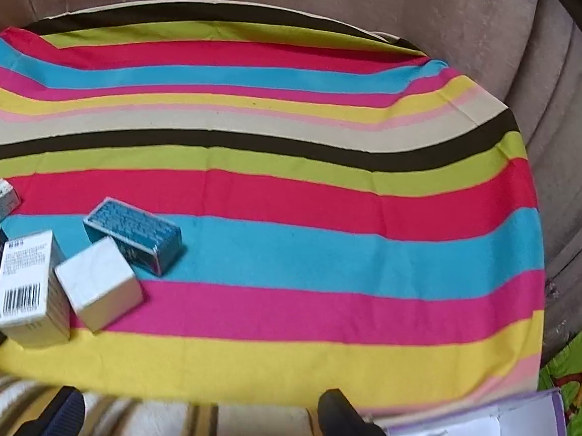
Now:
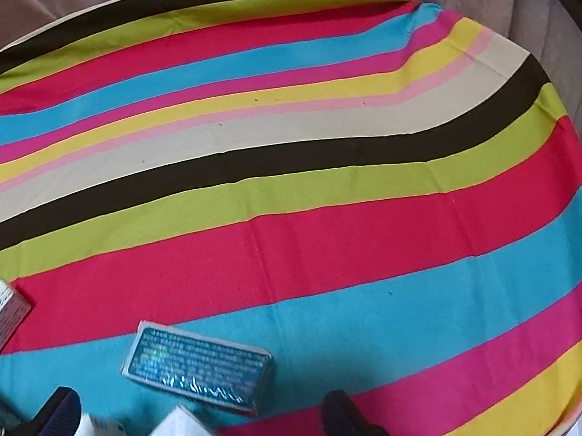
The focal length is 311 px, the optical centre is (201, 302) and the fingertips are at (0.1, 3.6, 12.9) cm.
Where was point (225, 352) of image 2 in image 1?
[150, 218]
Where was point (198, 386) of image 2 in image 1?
[126, 232]
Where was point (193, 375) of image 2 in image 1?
[126, 226]
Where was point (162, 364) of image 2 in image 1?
[109, 217]
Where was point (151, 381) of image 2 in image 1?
[99, 227]
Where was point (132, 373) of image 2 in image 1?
[89, 221]
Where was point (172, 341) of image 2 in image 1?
[121, 208]
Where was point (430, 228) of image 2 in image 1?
[351, 210]
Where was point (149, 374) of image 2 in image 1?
[100, 222]
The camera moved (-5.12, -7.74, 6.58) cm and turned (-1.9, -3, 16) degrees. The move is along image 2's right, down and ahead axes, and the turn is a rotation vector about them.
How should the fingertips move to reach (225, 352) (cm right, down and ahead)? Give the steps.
Same point in image 1: (150, 218)
Lens distortion: small
Corrected for the turn = (150, 218) rotated by (1.9, 3, -16) degrees = (143, 223)
Disparity in y = 223 - 352 = -129 px
Pixels from centre = 223 - 302 = -79 px
Depth = (focal length * move down - pixels from centre * move ahead) / disparity = (311 * (-7.74) - (-79) * 6.58) / (-129) = (-2407.14 - (-519.82)) / (-129) = -1887.32 / (-129) = 14.6 cm
Right of the camera = (x - centre x) * depth / focal length = (225 - 201) * 14.6 / 311 = 1.1 cm
Down from the camera = (y - centre y) * depth / focal length = (352 - 302) * 14.6 / 311 = 2.3 cm
From the fingertips = (right, down, depth) - fingertips = (1.1, 2.3, 14.6) - (0.1, 3.6, 12.9) = (1.0, -1.3, 1.7) cm
Would closing now pinch that exact spot? no
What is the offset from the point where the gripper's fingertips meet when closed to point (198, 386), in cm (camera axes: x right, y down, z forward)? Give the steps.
Same point in image 1: (126, 232)
Lens distortion: small
Corrected for the turn = (126, 232) rotated by (1.9, 3, -16) degrees = (125, 243)
Disparity in y = 243 - 386 = -143 px
Pixels from centre = 243 - 302 = -59 px
Depth = (focal length * move down - pixels from centre * move ahead) / disparity = (311 * (-7.74) - (-59) * 6.58) / (-143) = (-2407.14 - (-388.22)) / (-143) = -2018.92 / (-143) = 14.1 cm
Right of the camera = (x - centre x) * depth / focal length = (198 - 201) * 14.1 / 311 = -0.1 cm
Down from the camera = (y - centre y) * depth / focal length = (386 - 302) * 14.1 / 311 = 3.8 cm
From the fingertips = (right, down, depth) - fingertips = (-0.1, 3.8, 14.1) - (0.1, 3.6, 12.9) = (-0.2, 0.2, 1.2) cm
Would closing now pinch that exact spot? maybe
